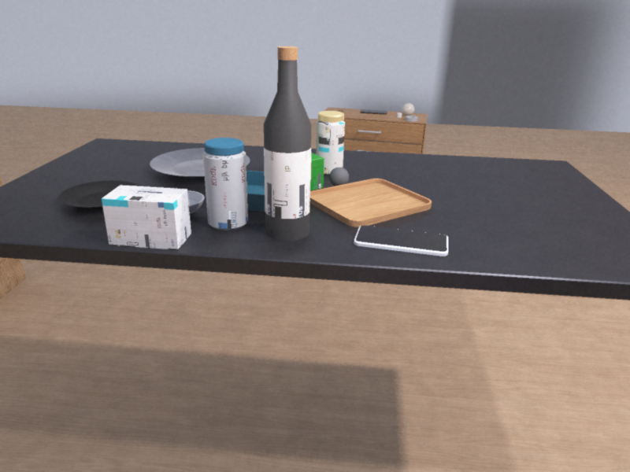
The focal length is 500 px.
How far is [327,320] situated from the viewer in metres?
1.982

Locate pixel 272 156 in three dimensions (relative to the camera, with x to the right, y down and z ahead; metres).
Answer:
(-0.067, -0.124, 0.789)

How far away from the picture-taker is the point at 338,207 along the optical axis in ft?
3.203

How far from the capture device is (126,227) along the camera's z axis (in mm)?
794

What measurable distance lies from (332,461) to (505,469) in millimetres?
469

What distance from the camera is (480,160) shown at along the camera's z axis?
1.301 meters

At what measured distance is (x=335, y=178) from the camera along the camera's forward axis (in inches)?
42.00

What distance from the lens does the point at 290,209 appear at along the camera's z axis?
0.819 metres

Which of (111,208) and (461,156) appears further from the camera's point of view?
(461,156)

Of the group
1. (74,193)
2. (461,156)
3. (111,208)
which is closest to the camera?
(111,208)

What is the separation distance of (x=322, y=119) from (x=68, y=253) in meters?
0.585

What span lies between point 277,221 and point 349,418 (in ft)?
2.989

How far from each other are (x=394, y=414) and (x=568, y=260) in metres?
0.908

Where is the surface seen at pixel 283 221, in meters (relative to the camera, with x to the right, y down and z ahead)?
(-0.052, -0.024, 0.827)

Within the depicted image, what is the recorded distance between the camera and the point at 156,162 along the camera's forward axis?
116.7cm

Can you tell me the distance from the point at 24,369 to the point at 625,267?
175.3 cm

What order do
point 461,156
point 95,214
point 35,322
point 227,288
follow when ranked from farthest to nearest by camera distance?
point 227,288, point 35,322, point 461,156, point 95,214

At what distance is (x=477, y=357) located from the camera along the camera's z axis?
5.892 feet

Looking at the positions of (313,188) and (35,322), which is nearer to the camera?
(313,188)

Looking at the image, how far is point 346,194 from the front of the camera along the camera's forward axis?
104.1cm

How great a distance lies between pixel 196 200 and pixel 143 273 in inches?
57.28

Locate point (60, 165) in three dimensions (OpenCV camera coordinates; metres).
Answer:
(-0.597, -0.165, 1.183)
